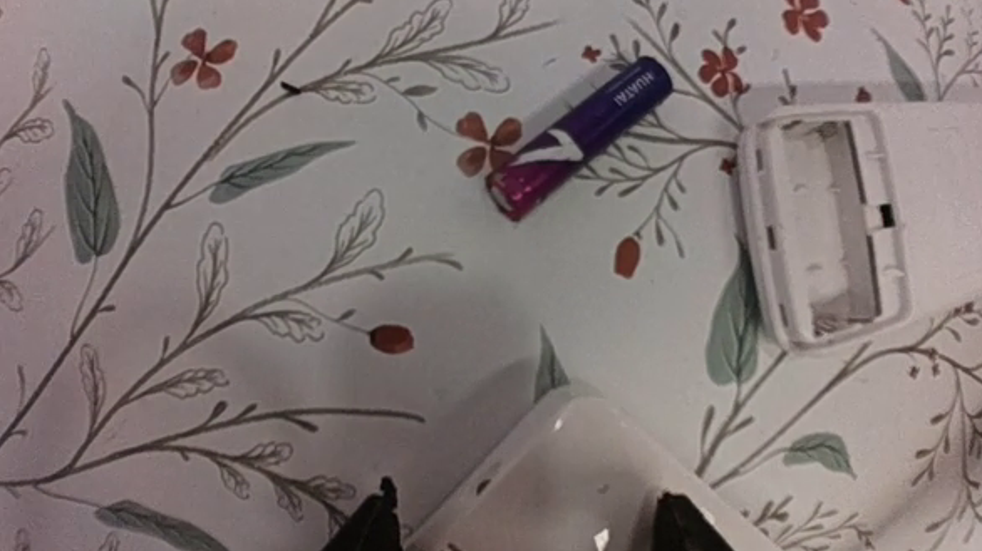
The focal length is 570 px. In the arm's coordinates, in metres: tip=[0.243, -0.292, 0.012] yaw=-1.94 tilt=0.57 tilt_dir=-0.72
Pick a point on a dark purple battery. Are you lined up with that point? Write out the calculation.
Dark purple battery: at (587, 129)
Going straight down, the gripper lands at: (526, 521)
Gap right in the image ≈ 0.013 m
Gap up in the image ≈ 0.072 m
Image right, in the arm's axes = (cos(yaw), sin(yaw)) = (cos(-1.94), sin(-1.94)) = (-0.361, -0.933)
Image up, in the arm's axes = (-sin(yaw), cos(yaw)) = (0.933, -0.361)
Move = gap right × image right + gap up × image up = 0.013 × (-0.361, -0.933) + 0.072 × (0.933, -0.361) = (0.062, -0.038) m
Target = tip + move = (0.243, -0.292) + (0.062, -0.038) = (0.305, -0.330) m
Distance to move = √(0.062² + (-0.038)²) = 0.073 m
Lined up (within 0.02 m)? 0.073 ≥ 0.02, so no
